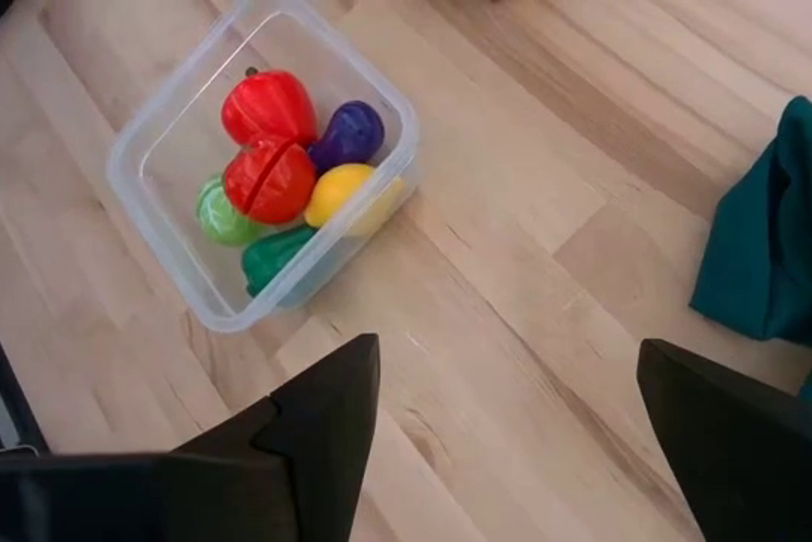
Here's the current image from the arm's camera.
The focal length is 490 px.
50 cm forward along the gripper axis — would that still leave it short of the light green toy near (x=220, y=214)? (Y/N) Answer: N
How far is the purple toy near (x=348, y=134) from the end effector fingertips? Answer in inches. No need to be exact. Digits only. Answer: 9
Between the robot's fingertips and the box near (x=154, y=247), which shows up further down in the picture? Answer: the robot's fingertips
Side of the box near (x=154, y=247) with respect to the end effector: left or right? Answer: left
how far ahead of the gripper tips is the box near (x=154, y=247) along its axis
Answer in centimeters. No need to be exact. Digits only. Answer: 18
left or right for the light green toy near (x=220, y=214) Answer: left
